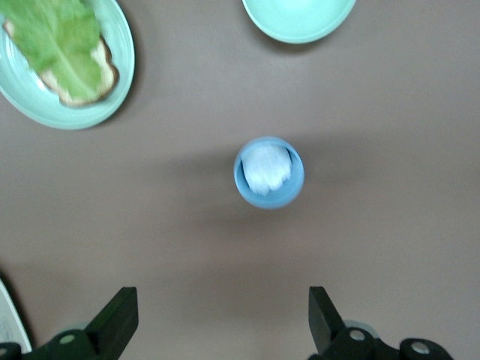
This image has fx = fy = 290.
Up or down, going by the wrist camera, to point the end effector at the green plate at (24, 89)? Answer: Up, in the camera frame.
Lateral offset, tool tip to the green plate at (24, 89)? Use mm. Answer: Looks like 294 mm to the left.
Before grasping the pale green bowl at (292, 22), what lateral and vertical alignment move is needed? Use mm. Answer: It needs 73 mm to the right and 246 mm up.
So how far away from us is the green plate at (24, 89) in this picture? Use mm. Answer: About 402 mm from the camera.
